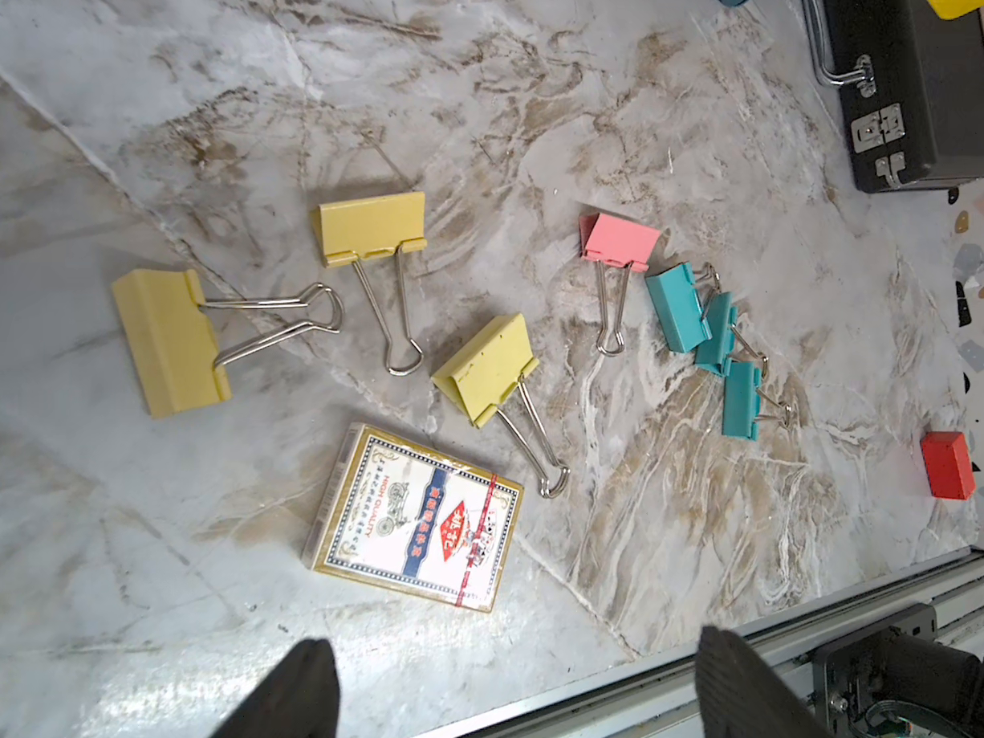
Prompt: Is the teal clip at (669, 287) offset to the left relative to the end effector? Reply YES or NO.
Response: NO

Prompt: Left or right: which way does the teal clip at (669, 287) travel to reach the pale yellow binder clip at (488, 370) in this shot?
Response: left

